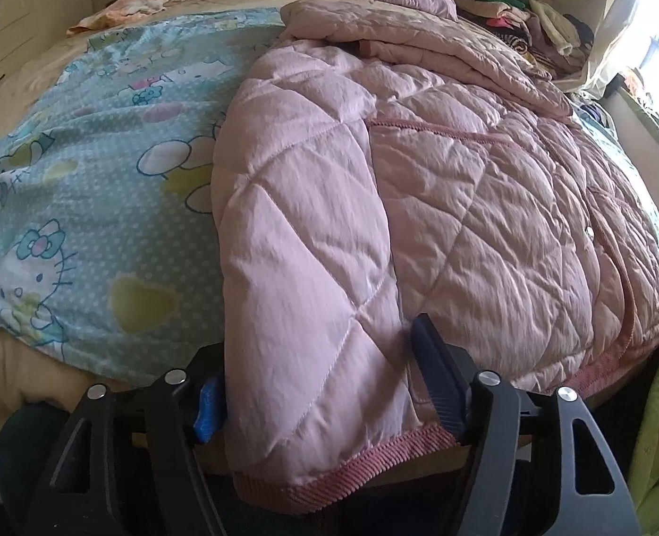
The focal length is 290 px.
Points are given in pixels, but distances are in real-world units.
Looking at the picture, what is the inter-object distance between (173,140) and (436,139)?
166 mm

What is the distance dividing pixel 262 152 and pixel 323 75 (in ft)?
0.33

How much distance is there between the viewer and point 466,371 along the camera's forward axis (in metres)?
0.08

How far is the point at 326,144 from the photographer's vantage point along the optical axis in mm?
131

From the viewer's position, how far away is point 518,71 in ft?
0.92

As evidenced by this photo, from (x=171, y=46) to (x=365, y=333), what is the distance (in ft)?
1.53

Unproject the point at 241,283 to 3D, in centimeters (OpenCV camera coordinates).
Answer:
(-2.8, 0.5, 9.1)

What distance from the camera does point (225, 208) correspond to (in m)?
0.11

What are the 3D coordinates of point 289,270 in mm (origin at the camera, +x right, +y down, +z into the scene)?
(-14, 1, 98)

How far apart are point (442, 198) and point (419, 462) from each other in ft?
0.40

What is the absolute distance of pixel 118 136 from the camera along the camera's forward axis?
0.15 m

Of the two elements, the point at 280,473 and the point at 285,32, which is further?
the point at 285,32

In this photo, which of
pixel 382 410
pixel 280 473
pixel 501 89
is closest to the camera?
pixel 280 473

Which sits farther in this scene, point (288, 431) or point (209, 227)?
point (209, 227)

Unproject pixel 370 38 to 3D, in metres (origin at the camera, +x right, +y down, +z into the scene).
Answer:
(0.044, -0.244, 0.238)

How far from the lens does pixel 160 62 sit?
254mm

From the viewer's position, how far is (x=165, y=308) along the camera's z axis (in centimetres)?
11.0

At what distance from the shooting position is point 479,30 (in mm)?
890

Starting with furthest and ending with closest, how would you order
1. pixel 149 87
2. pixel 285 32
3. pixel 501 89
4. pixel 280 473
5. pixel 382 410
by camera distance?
pixel 501 89 > pixel 285 32 > pixel 149 87 > pixel 382 410 > pixel 280 473

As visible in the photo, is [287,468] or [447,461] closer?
[287,468]

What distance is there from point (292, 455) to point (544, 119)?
432 mm

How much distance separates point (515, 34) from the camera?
40.17 inches
